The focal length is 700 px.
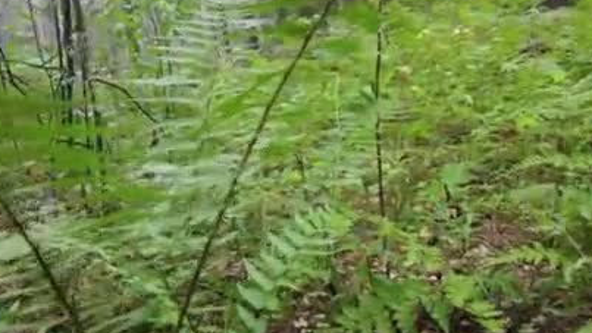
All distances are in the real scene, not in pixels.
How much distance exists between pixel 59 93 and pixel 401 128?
1145 millimetres

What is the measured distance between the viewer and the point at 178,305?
139 centimetres

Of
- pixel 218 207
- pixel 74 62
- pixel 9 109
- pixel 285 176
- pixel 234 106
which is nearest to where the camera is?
pixel 9 109

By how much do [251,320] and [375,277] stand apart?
1.05ft

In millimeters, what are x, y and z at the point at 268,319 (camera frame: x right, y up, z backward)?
(-61, -331, -1501)

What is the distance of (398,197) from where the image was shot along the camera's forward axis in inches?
75.9

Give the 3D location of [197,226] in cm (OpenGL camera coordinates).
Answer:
(-23, -14, -163)

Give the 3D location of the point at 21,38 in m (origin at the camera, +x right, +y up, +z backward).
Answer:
(-1.26, 0.59, -3.15)

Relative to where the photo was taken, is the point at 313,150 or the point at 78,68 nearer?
the point at 313,150

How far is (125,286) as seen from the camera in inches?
57.2

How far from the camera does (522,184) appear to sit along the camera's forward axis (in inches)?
80.2

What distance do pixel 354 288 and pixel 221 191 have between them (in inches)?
15.1

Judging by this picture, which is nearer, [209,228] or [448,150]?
[209,228]

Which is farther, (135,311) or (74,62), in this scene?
(74,62)

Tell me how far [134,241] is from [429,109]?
3.06ft

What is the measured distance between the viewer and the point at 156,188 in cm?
149

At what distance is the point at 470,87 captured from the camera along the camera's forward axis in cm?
230

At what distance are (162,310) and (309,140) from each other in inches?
29.6

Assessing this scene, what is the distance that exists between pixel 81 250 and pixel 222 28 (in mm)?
892

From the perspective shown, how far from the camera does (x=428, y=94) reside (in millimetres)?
2117

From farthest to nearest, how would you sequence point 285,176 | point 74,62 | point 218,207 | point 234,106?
point 74,62 > point 285,176 > point 218,207 > point 234,106

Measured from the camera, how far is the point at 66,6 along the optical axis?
2.23m

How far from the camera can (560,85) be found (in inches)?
84.9
